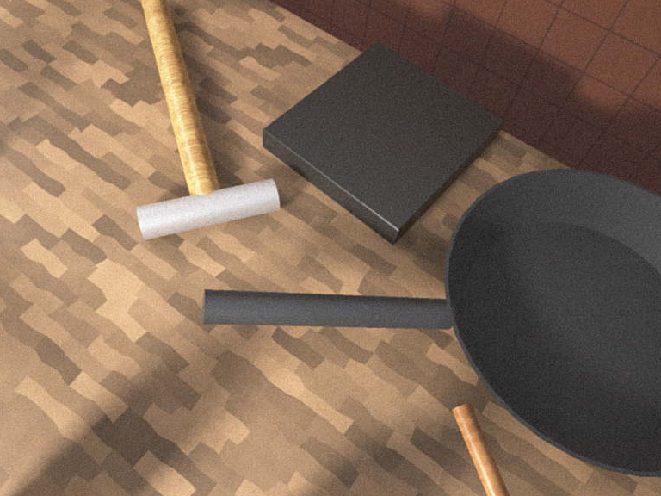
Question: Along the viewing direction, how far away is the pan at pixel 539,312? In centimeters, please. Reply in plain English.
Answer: From the viewpoint of this photo, the pan at pixel 539,312 is 44.3 centimetres away.

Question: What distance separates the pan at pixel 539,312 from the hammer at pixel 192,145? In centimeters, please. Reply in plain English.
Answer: In the real scene, the pan at pixel 539,312 and the hammer at pixel 192,145 are separated by 31.3 centimetres, point to point.

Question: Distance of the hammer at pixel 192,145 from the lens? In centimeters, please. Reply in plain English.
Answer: From the viewpoint of this photo, the hammer at pixel 192,145 is 46.8 centimetres away.

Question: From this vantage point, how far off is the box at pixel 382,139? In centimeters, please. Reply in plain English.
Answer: From where the picture was taken, the box at pixel 382,139 is about 49.2 centimetres away.

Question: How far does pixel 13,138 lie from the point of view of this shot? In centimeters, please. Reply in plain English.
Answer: The camera sees pixel 13,138 at a depth of 48.7 centimetres.

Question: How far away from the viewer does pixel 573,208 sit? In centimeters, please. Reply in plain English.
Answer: The camera's distance to pixel 573,208 comes out to 48.2 centimetres.

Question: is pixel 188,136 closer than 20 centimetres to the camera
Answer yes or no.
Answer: no

